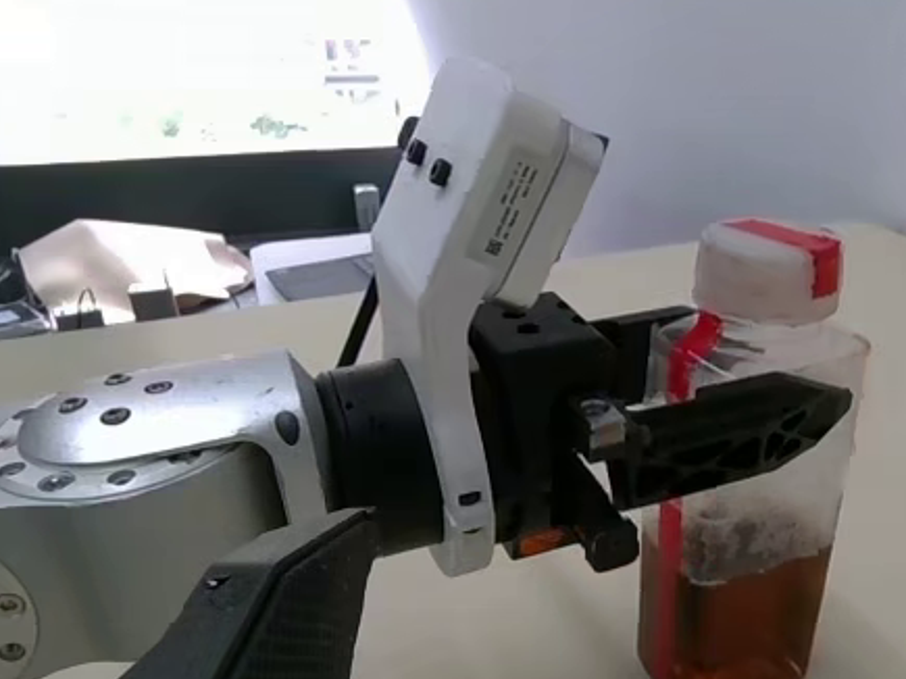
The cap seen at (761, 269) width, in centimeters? 3.7 centimeters
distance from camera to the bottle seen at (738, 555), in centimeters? 23.6 centimeters
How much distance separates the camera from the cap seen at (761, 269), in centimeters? 20.2 centimeters
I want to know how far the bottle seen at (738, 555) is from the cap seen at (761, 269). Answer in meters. 0.082 meters
